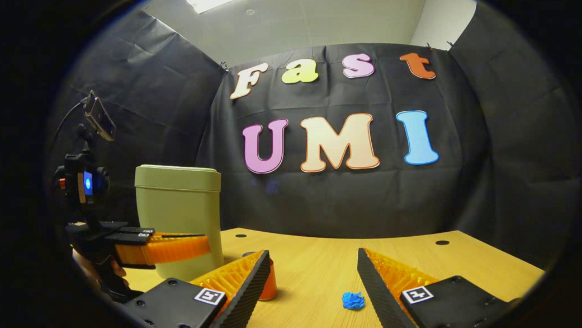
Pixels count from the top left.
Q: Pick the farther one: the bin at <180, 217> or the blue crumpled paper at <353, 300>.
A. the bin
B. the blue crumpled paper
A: A. the bin
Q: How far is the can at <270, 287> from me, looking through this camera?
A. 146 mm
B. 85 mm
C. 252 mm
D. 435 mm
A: C. 252 mm
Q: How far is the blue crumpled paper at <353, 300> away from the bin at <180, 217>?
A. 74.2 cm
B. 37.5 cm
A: B. 37.5 cm
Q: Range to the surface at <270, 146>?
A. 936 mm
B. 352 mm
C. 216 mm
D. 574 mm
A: A. 936 mm
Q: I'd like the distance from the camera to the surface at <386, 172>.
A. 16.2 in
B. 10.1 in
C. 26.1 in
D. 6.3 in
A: C. 26.1 in
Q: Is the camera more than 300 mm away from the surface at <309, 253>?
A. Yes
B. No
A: A. Yes
